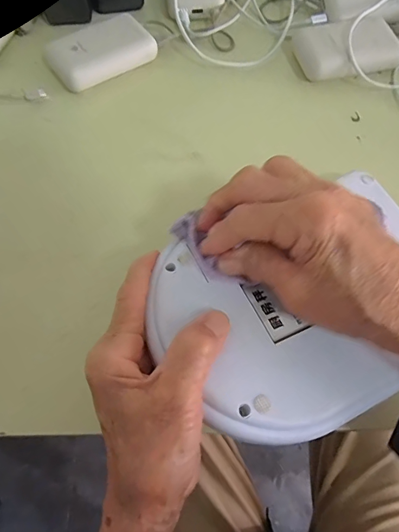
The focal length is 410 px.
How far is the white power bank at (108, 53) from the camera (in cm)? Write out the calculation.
Edge pixels: (53, 72), (148, 31)
Physical size ~ 10.4 cm
Size in the image = sqrt((148 - 53)**2 + (72 - 31)**2) = 103 px
Depth = focal length * physical size / size in the image = 410 * 10.4 / 103 = 41.4 cm
